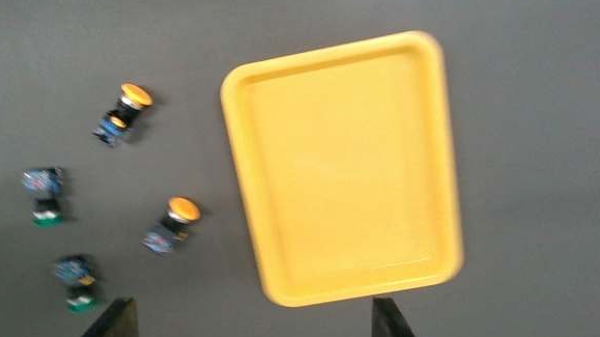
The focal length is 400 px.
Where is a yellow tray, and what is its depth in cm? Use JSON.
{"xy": [353, 170], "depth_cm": 54.0}
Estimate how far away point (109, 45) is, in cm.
51.4
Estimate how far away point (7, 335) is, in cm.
62.7
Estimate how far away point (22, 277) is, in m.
0.601
